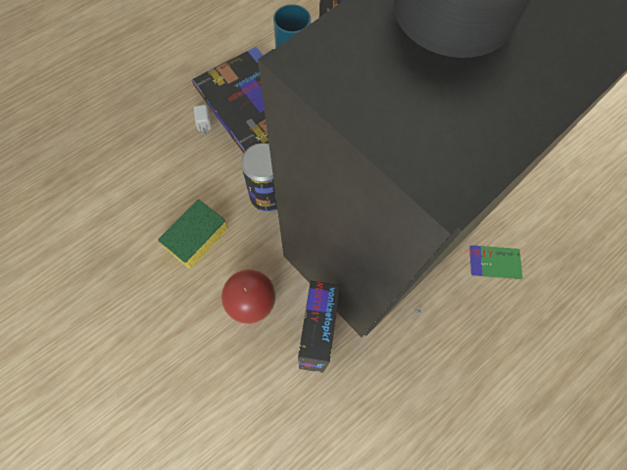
1. What's the length of the vector from the plug at (202, 118) to pixel (410, 34)? Give it in cm. Don't use digits.
fifty-five centimetres
2. Can you tell me which is farther away, the can at (260, 176) or pixel (294, 18)?
pixel (294, 18)
3. Pixel (379, 64) closer than the plug at (202, 118)? (Y/N)
Y
4. What's the camera depth reading for the card at (496, 261)? Give it in cm. Don't use digits.
seventy-five centimetres
5. the depth at the sponge at (193, 233)? Give it in cm. Don't use digits.
seventy-two centimetres
6. camera to pixel (377, 1) distance pls
Give it in cm. Don't use digits.
thirty-five centimetres
7. Which one is less deep in the scene, pixel (480, 264) or pixel (410, 34)?
pixel (410, 34)
8. how far is it the sponge at (193, 233) to pixel (377, 1)
Give it in cm. Don't use digits.
forty-eight centimetres
